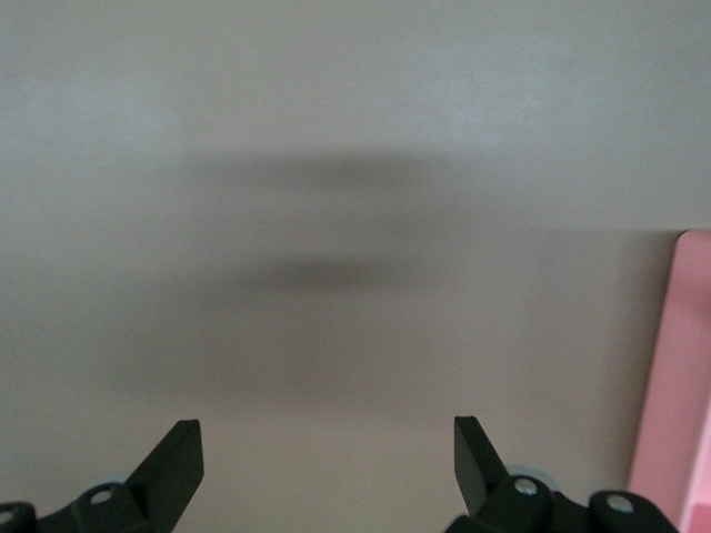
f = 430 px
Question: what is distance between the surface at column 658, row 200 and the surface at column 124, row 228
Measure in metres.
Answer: Roughly 0.527 m.

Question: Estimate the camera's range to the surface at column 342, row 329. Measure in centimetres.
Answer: Roughly 45.8 cm.

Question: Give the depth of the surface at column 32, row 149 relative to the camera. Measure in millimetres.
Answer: Roughly 451 mm.

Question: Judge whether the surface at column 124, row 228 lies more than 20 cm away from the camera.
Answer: Yes.

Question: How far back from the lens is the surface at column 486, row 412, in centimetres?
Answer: Roughly 46.2 cm.

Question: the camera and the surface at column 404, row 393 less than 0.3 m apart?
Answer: No.

